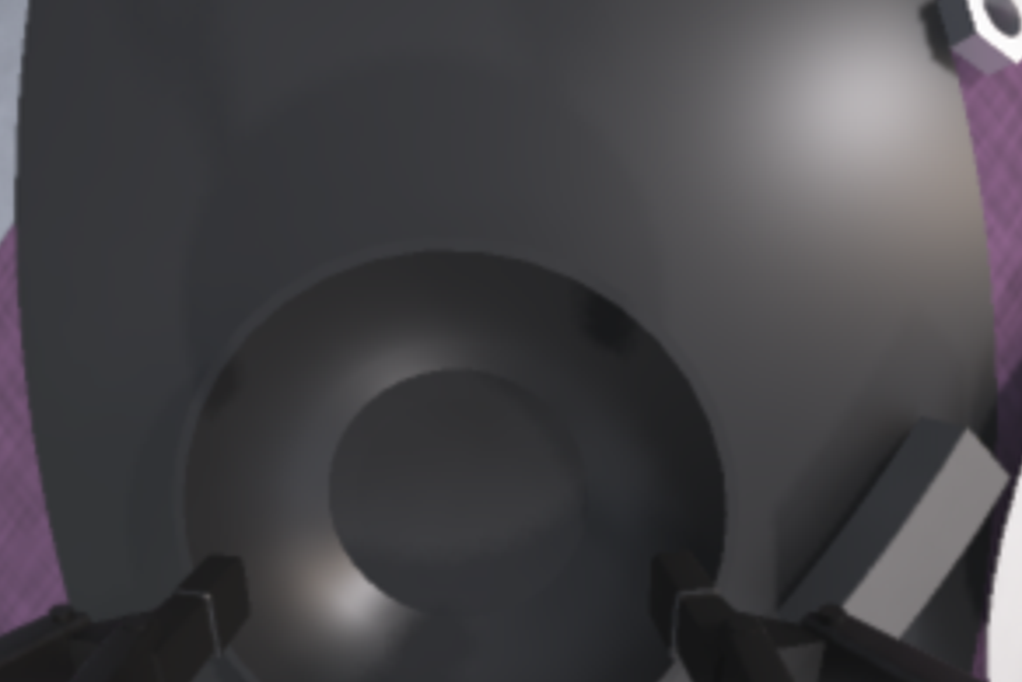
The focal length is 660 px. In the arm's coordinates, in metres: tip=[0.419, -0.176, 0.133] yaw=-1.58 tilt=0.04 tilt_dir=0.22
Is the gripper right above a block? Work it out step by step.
Block: pixel (904, 529)
Where the gripper would land: (459, 512)
Error right in the image ~ 0.124 m
Error up in the image ~ -0.009 m
Image right, in the arm's axes = (cos(yaw), sin(yaw)) = (cos(-1.58), sin(-1.58)) = (-0.009, -1.000)
Image up, in the arm's axes = (-sin(yaw), cos(yaw)) = (1.000, -0.009)
Move = error right * image right + error up * image up = 0.124 * (-0.009, -1.000) + (-0.009) * (1.000, -0.009) = (-0.010, -0.124) m
Target = tip + move = (0.419, -0.176) + (-0.010, -0.124) = (0.409, -0.300) m
Distance to move = sqrt((-0.010)**2 + (-0.124)**2) = 0.124 m
Lined up (within 0.02 m)? 0.124 >= 0.02, so no
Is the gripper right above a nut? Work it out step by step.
Nut: pixel (978, 33)
Where the gripper would land: (459, 512)
Error right in the image ~ 0.173 m
Error up in the image ~ 0.144 m
Image right, in the arm's axes = (cos(yaw), sin(yaw)) = (cos(-1.58), sin(-1.58)) = (-0.009, -1.000)
Image up, in the arm's axes = (-sin(yaw), cos(yaw)) = (1.000, -0.009)
Move = error right * image right + error up * image up = 0.173 * (-0.009, -1.000) + 0.144 * (1.000, -0.009) = (0.142, -0.174) m
Target = tip + move = (0.419, -0.176) + (0.142, -0.174) = (0.561, -0.350) m
Distance to move = sqrt(0.142**2 + (-0.174)**2) = 0.225 m
Lined up (within 0.02 m)? 0.225 >= 0.02, so no
